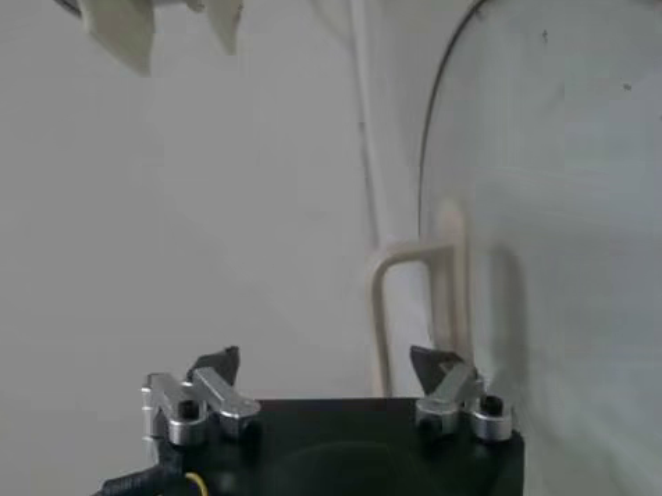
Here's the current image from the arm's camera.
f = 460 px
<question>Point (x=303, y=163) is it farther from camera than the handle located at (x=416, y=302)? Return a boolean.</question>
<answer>true</answer>
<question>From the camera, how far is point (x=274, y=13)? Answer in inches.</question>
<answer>About 21.8 in from the camera.</answer>
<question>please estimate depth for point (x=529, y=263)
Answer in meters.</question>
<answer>It's roughly 0.206 m from the lens.</answer>
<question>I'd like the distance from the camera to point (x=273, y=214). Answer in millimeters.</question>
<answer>Around 583 mm.</answer>
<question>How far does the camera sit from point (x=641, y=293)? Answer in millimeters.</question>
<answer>Looks like 142 mm.</answer>
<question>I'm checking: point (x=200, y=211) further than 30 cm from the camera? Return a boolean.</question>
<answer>true</answer>
